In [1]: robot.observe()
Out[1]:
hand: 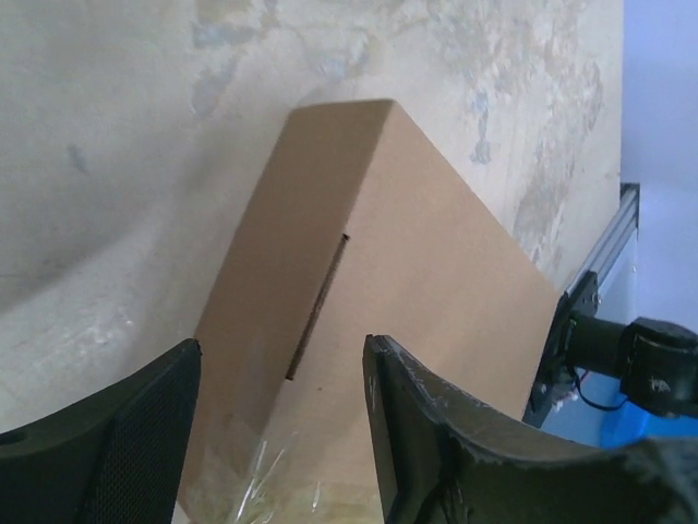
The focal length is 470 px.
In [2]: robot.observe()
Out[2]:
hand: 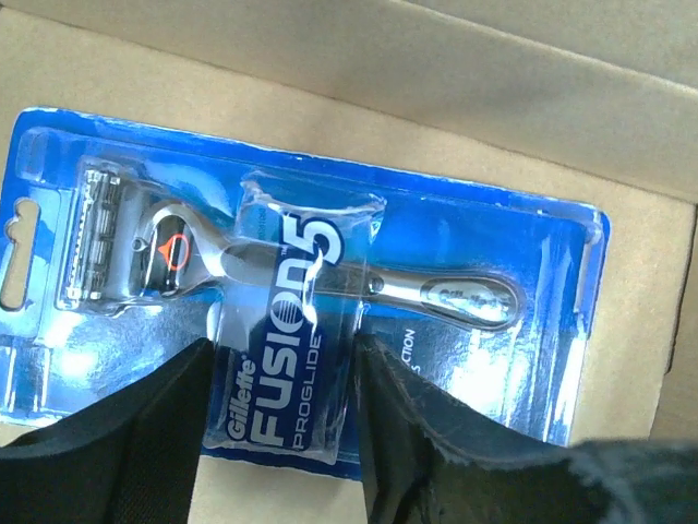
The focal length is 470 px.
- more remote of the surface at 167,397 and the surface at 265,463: the surface at 265,463
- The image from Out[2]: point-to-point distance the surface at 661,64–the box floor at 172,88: 13.2 cm
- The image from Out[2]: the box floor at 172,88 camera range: 15.0 cm
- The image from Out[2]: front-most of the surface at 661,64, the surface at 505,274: the surface at 661,64
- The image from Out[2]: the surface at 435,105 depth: 14.1 cm
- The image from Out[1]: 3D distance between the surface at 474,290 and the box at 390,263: 8.1 cm
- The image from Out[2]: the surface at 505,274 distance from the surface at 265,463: 10.1 cm
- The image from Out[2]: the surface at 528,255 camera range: 16.2 cm
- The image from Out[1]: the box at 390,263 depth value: 20.5 cm
